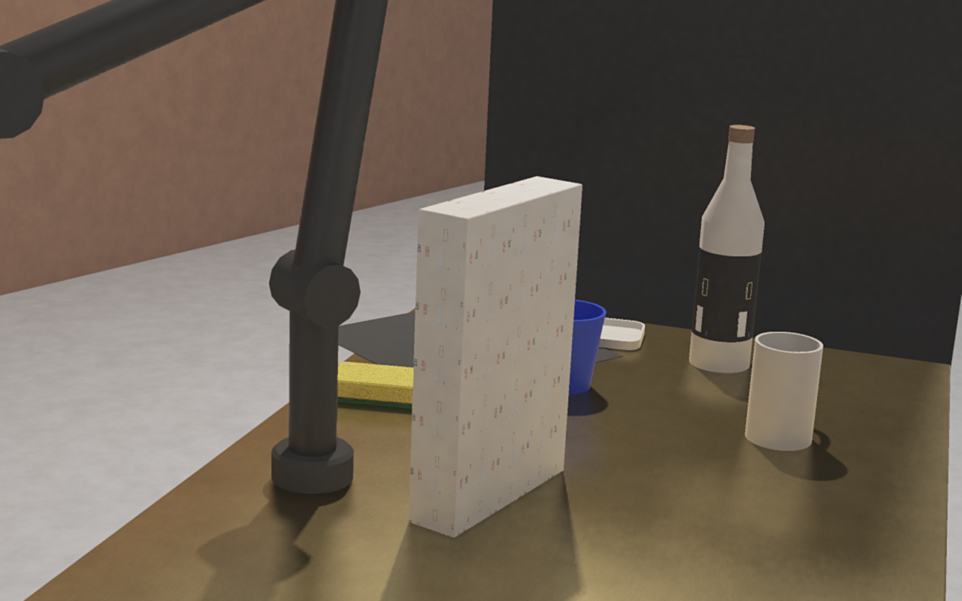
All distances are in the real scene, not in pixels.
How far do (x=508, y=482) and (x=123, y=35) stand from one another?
556 mm

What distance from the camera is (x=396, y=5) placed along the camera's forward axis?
545.0 centimetres

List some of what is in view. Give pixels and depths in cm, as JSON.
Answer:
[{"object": "mug", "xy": [783, 391], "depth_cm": 149.8}, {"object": "box", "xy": [491, 349], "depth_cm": 127.1}]

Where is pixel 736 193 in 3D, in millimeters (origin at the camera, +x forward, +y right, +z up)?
(1703, 309, 129)

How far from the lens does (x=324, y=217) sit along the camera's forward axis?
1296mm

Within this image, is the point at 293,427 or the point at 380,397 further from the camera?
the point at 380,397

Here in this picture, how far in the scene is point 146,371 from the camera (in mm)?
3666

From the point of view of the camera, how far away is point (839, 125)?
2039 mm

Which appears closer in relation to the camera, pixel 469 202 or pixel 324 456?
pixel 469 202

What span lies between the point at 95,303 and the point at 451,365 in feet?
10.405

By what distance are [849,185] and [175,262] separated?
304.8cm

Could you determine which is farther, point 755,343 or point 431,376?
point 755,343

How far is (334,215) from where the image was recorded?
1.297 meters

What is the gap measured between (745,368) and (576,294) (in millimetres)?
511

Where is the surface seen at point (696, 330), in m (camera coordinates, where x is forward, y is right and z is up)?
(1.760, 0.269, -0.037)

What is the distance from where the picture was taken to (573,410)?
1.604m

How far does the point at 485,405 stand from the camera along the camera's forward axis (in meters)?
1.281

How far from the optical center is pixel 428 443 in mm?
1273
